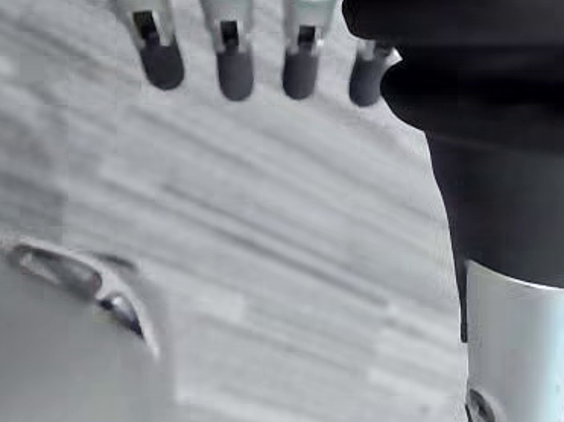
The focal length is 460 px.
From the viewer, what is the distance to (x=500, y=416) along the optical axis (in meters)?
0.125

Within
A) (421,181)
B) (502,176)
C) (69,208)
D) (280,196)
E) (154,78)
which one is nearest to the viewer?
(502,176)

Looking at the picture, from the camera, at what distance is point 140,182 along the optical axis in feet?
1.757

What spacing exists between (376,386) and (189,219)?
364 mm

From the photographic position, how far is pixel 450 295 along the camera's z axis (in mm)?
730

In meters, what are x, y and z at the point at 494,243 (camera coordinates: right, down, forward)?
(0.033, 0.005, 0.072)

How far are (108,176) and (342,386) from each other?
421 millimetres

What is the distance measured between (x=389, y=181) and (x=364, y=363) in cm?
26.7

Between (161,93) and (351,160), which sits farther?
(351,160)

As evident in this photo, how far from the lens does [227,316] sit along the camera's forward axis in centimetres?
58.0

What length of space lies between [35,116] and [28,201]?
0.305 feet

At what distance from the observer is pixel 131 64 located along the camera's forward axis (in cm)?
53.0

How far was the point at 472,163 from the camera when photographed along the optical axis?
0.066 meters

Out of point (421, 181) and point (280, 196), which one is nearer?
point (280, 196)

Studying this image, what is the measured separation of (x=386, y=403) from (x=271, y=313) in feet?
0.760

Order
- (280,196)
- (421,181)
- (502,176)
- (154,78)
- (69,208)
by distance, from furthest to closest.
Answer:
1. (421,181)
2. (280,196)
3. (69,208)
4. (154,78)
5. (502,176)

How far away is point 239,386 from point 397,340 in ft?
0.814

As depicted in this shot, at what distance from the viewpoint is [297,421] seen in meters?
0.619

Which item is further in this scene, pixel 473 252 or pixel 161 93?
pixel 161 93

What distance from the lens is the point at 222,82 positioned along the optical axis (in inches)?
7.78

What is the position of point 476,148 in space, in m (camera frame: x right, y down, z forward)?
(0.026, -0.008, 0.061)

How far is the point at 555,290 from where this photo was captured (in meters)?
0.071

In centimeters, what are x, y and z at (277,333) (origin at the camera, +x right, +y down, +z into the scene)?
(-0.7, 16.1, 60.8)
